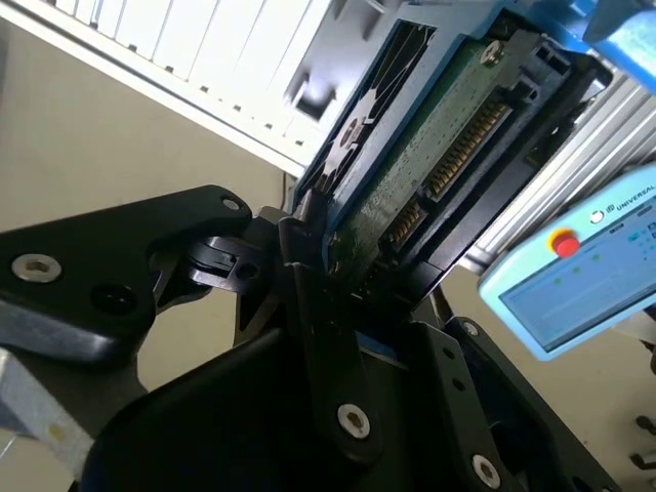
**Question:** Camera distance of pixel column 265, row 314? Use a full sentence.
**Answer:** Along the camera's viewing axis, pixel column 265, row 314 is 3.9 inches out.

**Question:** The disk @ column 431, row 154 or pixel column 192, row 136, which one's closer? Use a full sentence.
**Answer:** The nearer to the camera, of pixel column 192, row 136 and the disk @ column 431, row 154, is the disk @ column 431, row 154.

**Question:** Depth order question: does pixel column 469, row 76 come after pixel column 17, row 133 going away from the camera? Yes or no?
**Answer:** no

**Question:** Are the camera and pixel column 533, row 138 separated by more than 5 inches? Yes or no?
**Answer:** no

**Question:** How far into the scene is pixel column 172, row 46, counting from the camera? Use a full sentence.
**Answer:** The z-distance from the camera to pixel column 172, row 46 is 16.8 inches.

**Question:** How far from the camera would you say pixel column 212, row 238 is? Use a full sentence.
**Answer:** Pixel column 212, row 238 lies at roughly 4.0 inches from the camera.

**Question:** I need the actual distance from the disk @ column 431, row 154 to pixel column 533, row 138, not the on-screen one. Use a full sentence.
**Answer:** The distance separating the disk @ column 431, row 154 and pixel column 533, row 138 is roughly 0.9 inches.

